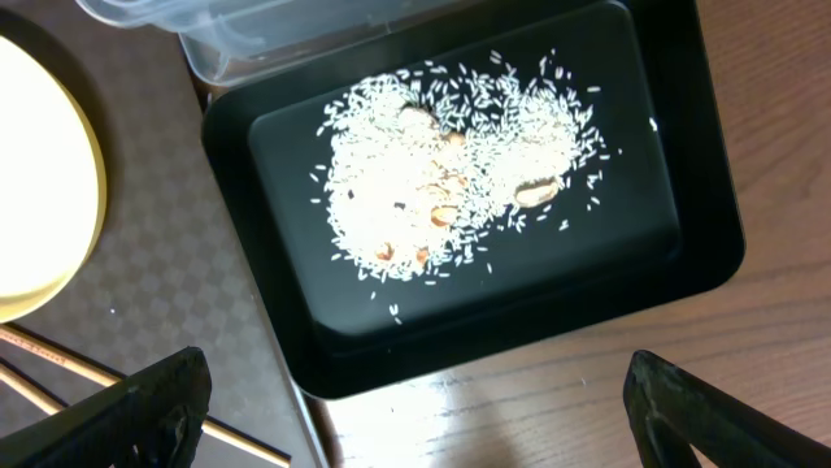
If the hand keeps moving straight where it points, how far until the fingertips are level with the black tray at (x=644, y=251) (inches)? 6.8 in
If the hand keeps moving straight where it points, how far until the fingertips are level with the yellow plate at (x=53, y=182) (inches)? 7.3 in
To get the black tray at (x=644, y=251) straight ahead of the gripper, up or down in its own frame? down
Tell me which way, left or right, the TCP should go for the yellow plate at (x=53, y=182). left
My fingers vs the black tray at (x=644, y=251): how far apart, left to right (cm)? 15.1 cm right
